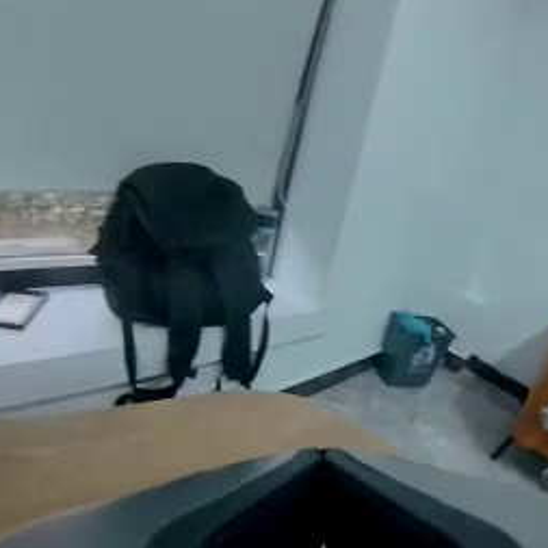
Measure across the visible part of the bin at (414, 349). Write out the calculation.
Actual size ≈ 26.9 cm
Edges: (382, 342), (442, 360)
Apparent size = sqrt((442 - 382)^2 + (360 - 342)^2) = 63 px
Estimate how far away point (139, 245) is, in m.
0.607
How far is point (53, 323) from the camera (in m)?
0.542
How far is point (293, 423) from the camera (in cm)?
41.9
